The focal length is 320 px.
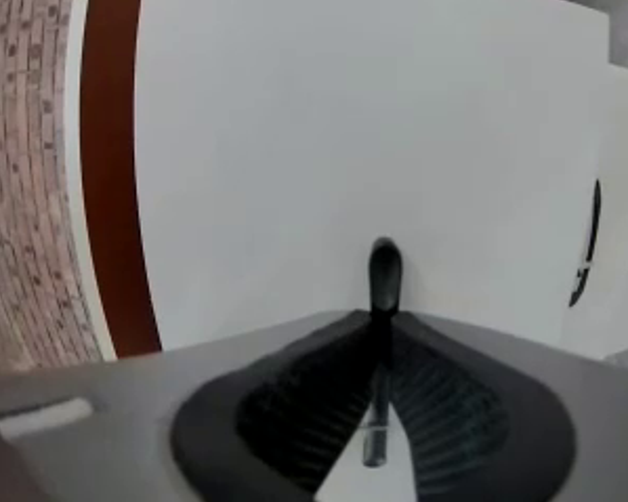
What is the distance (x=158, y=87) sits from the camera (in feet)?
0.311

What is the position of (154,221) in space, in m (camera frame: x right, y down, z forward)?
(-0.058, -0.008, 0.115)

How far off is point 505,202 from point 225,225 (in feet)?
0.338

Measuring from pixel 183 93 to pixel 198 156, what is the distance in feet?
0.071

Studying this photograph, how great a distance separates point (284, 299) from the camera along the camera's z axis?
124mm

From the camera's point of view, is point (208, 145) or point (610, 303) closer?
point (208, 145)

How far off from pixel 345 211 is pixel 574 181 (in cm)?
9.5

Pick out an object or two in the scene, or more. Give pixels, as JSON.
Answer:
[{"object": "handle", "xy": [383, 272]}]

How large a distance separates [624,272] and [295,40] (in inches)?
14.84

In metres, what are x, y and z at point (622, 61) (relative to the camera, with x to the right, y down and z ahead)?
(0.629, -0.348, 0.378)

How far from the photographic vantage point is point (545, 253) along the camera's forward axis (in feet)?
0.375

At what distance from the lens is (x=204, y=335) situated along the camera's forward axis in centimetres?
13.3

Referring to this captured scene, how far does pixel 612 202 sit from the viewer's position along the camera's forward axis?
21.6 cm

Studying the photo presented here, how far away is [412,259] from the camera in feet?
0.380

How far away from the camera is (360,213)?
10.9 centimetres

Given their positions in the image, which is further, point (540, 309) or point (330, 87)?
point (540, 309)

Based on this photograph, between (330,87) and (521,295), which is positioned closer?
(330,87)

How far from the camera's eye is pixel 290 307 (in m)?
0.126
